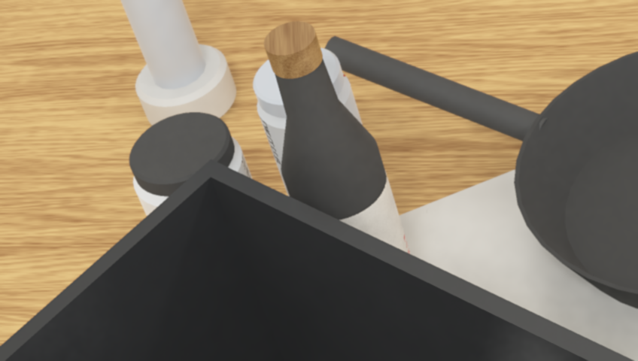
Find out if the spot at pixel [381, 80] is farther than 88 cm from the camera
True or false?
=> True
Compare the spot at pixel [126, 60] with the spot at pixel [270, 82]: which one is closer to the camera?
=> The spot at pixel [270, 82]
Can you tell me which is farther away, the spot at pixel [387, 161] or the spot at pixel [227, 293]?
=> The spot at pixel [387, 161]
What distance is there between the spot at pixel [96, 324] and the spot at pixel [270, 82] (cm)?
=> Around 20.0 cm
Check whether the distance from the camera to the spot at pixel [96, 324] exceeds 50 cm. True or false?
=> True
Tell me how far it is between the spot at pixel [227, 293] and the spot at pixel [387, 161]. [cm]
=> Around 22.9 cm
